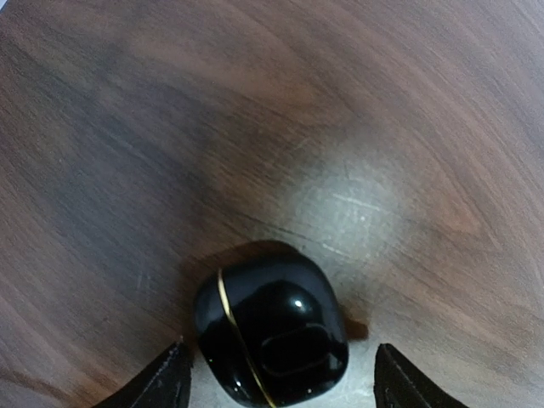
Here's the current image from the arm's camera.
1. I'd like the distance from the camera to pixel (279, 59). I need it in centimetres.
9 centimetres.
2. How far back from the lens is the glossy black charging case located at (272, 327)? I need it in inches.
3 inches.
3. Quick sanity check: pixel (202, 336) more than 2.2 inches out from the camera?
Yes.
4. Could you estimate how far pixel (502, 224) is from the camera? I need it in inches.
4 inches.
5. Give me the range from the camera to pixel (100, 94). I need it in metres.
0.08 metres.
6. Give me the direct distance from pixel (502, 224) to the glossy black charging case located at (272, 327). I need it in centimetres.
11 centimetres.
